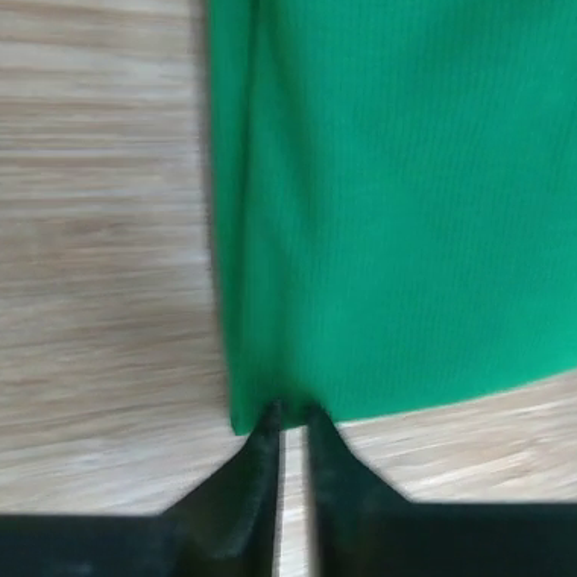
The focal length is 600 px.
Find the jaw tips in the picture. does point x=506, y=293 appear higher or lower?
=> higher
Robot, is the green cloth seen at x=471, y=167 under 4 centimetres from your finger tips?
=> nope
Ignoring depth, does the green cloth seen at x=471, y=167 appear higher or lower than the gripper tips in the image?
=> higher
